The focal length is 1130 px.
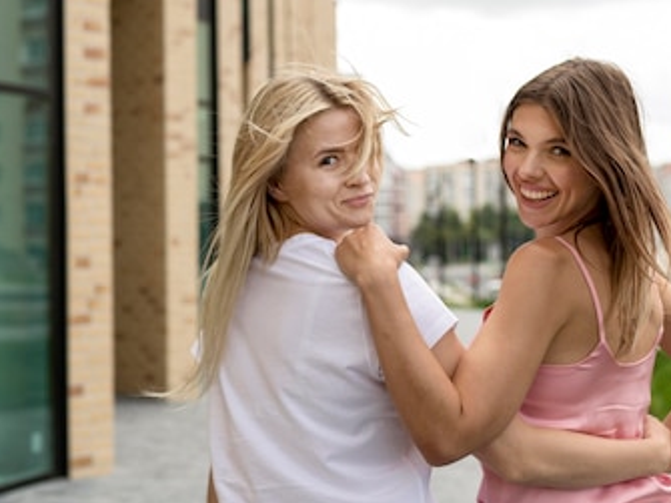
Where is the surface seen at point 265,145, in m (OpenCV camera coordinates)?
(-0.11, -0.17, 1.77)

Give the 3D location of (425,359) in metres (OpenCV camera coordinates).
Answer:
(0.13, 0.16, 1.67)

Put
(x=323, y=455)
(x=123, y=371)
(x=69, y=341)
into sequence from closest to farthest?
(x=323, y=455) → (x=69, y=341) → (x=123, y=371)

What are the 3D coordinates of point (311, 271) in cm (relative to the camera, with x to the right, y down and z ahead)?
(-4, 3, 178)

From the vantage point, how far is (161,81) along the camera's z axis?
1234cm

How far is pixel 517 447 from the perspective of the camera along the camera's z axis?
1.78 m

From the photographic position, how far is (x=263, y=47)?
781 inches

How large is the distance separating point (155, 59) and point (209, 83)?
178cm

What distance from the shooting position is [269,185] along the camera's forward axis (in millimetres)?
1858

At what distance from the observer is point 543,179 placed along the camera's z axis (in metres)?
1.84

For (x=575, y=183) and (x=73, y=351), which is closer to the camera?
(x=575, y=183)

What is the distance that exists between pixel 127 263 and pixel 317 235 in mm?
11411

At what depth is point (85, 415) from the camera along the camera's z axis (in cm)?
851

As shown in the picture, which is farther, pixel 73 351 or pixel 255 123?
pixel 73 351

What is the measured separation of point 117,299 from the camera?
13190 mm

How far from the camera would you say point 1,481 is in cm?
800

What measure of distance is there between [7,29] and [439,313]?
6.93 m

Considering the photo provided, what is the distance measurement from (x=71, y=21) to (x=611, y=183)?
720 cm

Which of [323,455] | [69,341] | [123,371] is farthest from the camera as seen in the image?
[123,371]

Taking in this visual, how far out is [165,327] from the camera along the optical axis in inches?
500

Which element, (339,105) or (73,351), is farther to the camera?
(73,351)

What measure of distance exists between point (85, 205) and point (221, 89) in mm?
5916

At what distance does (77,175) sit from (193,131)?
4415 millimetres
